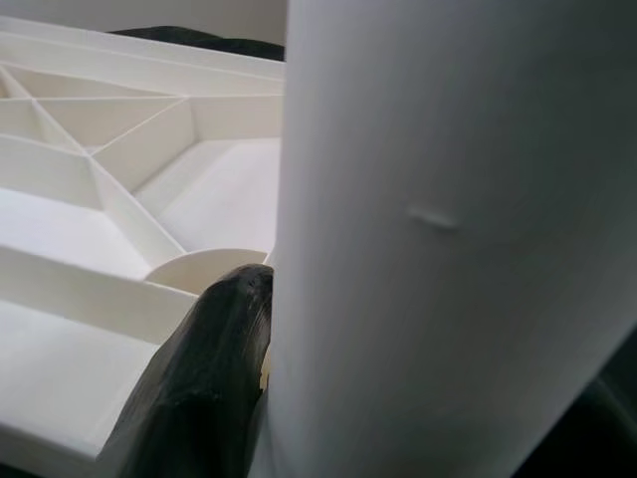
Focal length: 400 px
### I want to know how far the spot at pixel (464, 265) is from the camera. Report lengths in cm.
4.3cm

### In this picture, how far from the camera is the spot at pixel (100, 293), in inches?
4.7in

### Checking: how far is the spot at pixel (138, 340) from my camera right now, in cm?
12.4cm

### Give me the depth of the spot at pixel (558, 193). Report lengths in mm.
39mm

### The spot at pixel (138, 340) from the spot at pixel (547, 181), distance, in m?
0.122m

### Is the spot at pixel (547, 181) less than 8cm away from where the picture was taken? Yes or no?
yes

